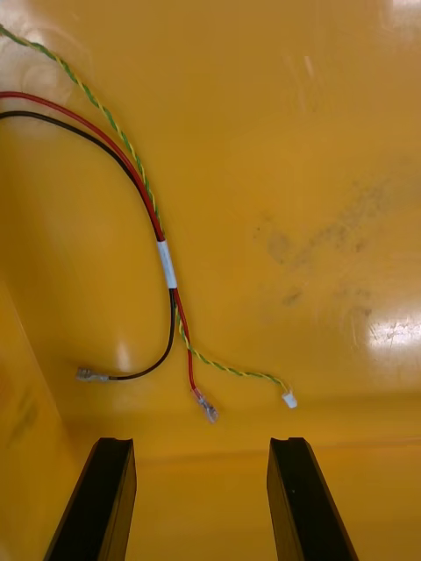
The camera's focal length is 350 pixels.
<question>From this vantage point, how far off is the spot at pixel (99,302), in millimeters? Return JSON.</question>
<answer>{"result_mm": 171}</answer>
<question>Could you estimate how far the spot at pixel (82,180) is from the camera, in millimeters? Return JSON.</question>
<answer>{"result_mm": 145}</answer>
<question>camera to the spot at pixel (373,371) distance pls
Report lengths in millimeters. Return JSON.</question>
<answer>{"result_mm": 190}</answer>
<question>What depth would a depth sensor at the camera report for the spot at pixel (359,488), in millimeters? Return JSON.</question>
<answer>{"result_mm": 200}</answer>
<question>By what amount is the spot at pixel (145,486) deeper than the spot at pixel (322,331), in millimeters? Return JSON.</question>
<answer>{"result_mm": 32}</answer>
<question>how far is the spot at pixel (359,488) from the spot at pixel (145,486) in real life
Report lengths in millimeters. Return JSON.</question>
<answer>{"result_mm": 127}</answer>
